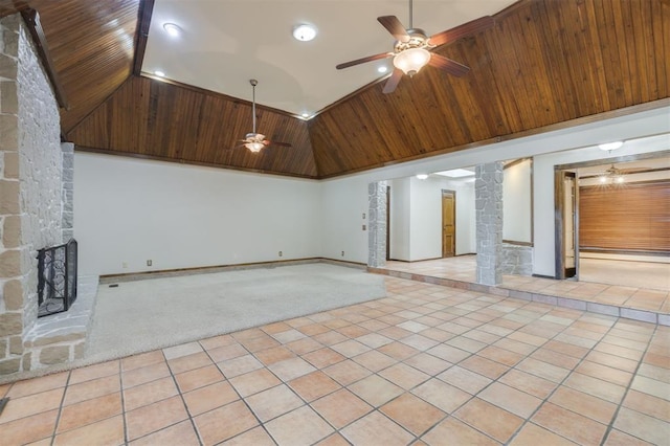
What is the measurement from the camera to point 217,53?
4.27m

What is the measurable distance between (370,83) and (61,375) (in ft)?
17.9

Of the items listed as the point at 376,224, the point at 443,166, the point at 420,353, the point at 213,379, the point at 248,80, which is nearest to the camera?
the point at 213,379

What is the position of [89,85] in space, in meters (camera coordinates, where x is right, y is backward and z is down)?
(-3.41, -4.07, -1.91)

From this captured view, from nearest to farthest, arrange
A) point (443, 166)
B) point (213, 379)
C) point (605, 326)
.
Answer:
1. point (213, 379)
2. point (605, 326)
3. point (443, 166)

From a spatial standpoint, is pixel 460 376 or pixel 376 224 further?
pixel 376 224

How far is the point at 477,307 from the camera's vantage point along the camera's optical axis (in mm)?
4352

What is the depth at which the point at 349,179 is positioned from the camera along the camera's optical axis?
8227 millimetres

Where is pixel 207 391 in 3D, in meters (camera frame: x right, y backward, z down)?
(-0.95, -2.19, 1.26)

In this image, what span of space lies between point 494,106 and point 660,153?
2.61 m

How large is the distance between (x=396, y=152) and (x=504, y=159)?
2.21m

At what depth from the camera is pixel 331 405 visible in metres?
2.02

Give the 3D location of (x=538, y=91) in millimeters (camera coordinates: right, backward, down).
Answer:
(2885, -4152, -1861)

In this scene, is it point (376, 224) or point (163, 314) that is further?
point (376, 224)

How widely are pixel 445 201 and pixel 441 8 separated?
6.84 meters

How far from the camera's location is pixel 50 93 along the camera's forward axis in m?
3.34

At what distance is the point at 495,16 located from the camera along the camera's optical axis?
3584mm

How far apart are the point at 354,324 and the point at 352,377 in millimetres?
1231

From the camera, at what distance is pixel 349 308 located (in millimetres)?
4270

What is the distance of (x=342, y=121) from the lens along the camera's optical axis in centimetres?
661

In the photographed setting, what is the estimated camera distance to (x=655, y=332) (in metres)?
3.38

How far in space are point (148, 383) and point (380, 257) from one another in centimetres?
570

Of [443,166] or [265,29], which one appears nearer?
[265,29]
